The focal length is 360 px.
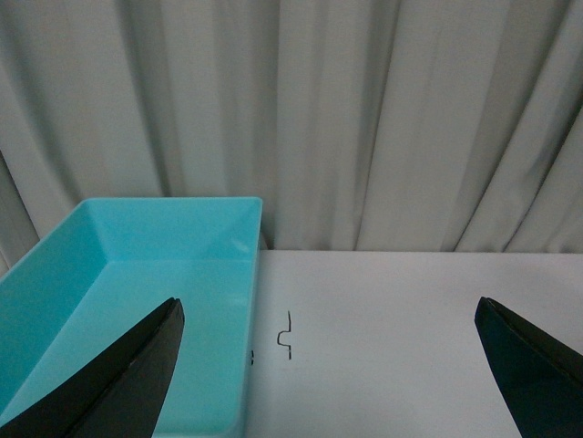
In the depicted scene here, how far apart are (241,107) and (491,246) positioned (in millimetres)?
433

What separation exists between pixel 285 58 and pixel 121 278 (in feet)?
1.171

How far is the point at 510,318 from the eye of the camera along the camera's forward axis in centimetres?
8.8

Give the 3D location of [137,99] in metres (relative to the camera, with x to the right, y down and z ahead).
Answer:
(-0.179, -0.146, 0.421)

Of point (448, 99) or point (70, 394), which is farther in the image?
point (448, 99)

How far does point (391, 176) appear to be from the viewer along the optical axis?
48.6 centimetres

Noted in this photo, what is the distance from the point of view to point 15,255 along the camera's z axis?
0.532m

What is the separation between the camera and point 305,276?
0.514 m

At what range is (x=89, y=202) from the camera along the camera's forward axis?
48.0 centimetres

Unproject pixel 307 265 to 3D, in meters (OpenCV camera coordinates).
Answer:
(0.024, 0.061, 0.535)

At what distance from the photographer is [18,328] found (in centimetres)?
36.6

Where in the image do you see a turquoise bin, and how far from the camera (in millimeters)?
(118, 301), 463 millimeters

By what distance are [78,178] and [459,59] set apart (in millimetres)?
506

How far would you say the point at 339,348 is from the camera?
410 millimetres

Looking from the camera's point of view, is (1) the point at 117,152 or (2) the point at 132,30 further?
(1) the point at 117,152

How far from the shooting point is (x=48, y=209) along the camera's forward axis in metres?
0.523

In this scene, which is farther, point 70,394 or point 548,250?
point 548,250

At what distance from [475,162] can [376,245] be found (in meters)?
0.180
